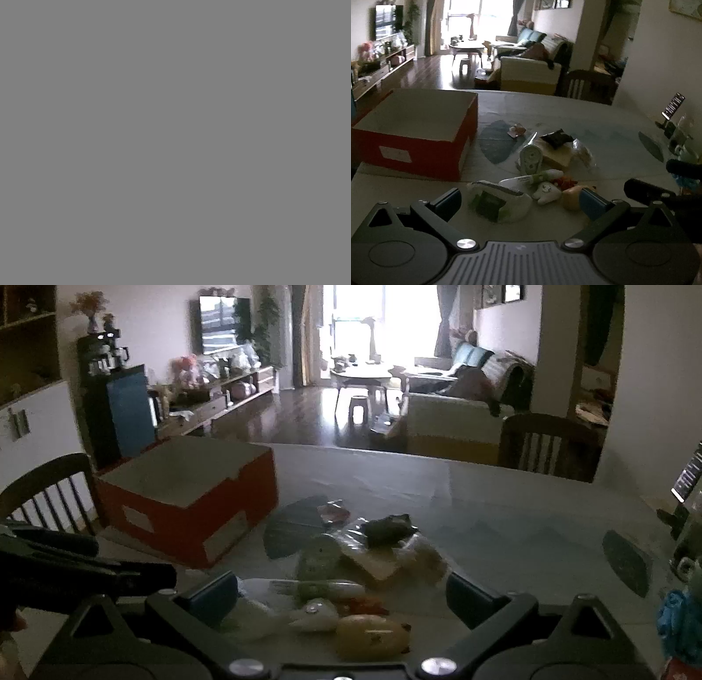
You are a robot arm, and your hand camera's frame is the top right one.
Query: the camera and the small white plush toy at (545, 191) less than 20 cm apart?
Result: No
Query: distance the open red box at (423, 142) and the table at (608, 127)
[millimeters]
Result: 619 mm
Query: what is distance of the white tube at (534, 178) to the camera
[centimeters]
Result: 37.5 cm
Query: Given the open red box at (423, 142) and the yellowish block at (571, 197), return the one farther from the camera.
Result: The yellowish block
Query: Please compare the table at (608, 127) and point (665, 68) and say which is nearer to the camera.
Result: The table at (608, 127)
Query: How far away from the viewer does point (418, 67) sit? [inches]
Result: 124.1 in
